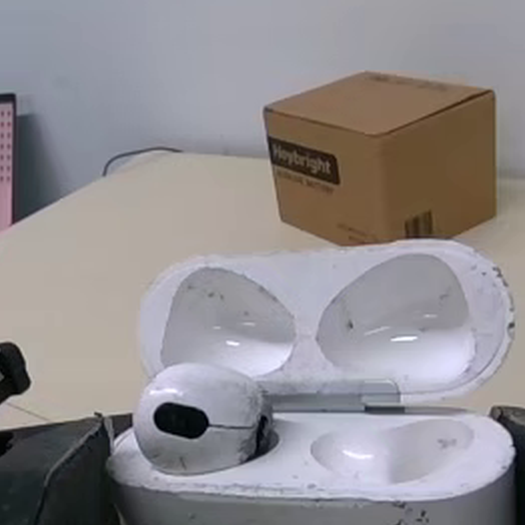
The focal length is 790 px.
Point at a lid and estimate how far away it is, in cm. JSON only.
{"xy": [403, 323], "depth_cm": 11.2}
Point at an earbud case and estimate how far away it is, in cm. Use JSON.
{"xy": [371, 517], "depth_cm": 8.8}
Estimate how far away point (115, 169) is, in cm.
91.2
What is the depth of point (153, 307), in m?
0.119
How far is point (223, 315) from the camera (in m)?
0.119
